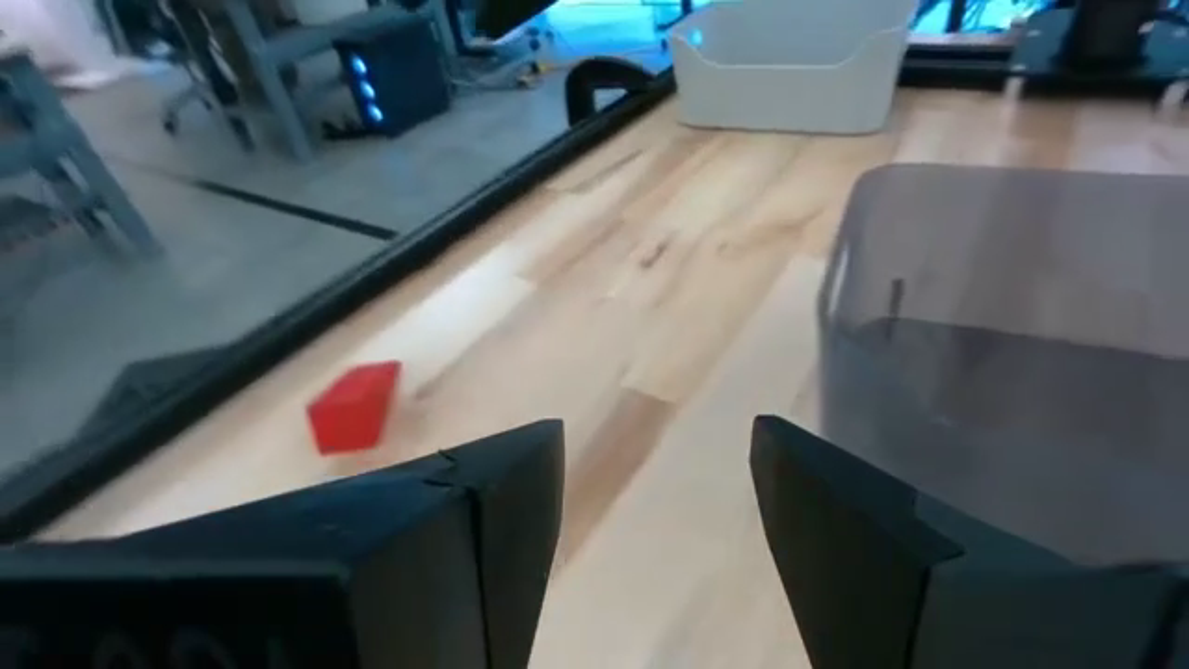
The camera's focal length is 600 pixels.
Question: Would the red bar block make it through a 0.71 inches-wide passage?
Answer: Nope

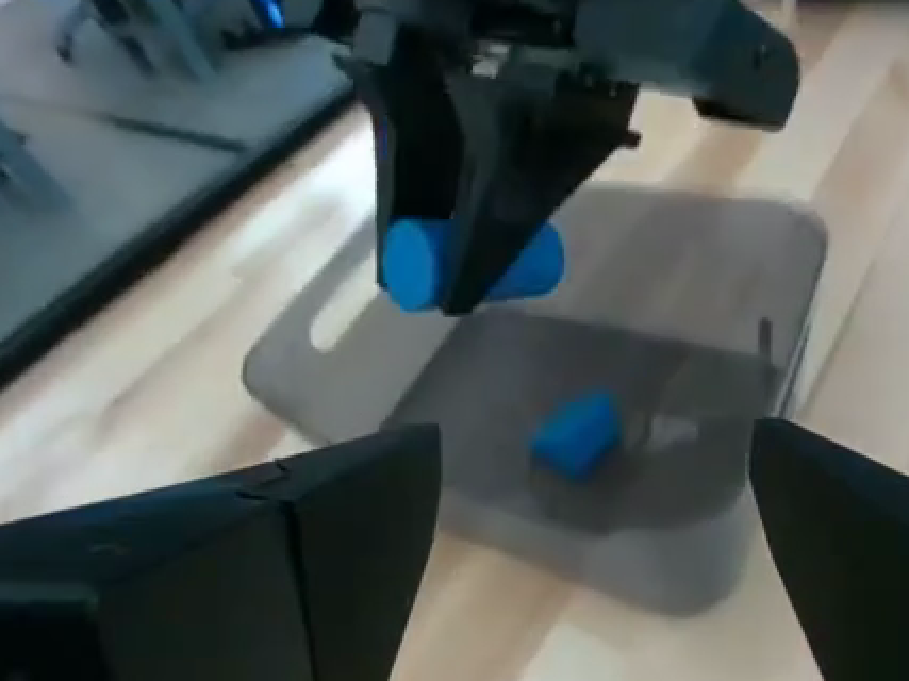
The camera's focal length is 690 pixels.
Question: Would the blue block seen at (577, 435) make it through a 0.9 inches-wide passage?
Answer: Nope

